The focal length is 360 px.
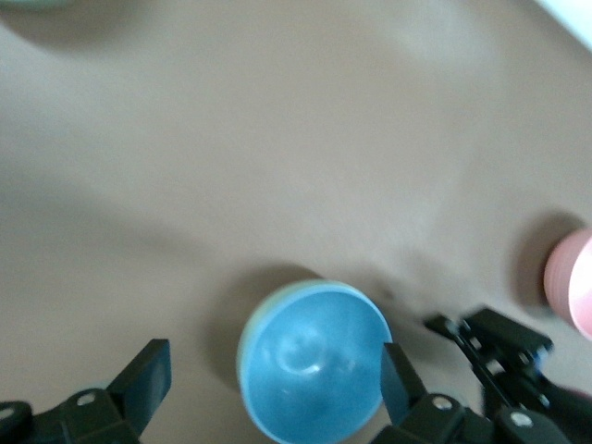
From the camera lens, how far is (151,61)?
11.49 inches

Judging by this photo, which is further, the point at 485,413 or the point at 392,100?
the point at 392,100

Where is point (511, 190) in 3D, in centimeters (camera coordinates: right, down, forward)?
(24.0, -4.0, 40.0)

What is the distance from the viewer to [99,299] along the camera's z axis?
30.2cm

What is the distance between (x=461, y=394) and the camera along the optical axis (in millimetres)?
412

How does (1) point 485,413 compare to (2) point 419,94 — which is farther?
(2) point 419,94

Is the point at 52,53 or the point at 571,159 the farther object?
the point at 571,159

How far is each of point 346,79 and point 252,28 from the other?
0.10 meters

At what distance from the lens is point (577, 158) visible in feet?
1.38

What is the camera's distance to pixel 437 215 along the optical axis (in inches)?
14.90

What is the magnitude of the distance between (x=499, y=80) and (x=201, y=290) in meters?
0.38

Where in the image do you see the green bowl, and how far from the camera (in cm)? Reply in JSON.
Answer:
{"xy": [313, 363], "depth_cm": 33.4}

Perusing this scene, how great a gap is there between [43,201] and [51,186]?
13 millimetres

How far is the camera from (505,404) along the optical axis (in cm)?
28.1

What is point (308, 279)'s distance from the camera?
349mm

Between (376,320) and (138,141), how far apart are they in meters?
0.25

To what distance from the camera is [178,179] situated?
1.011 ft

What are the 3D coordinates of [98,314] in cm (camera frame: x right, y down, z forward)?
(-17.1, 7.5, 30.4)
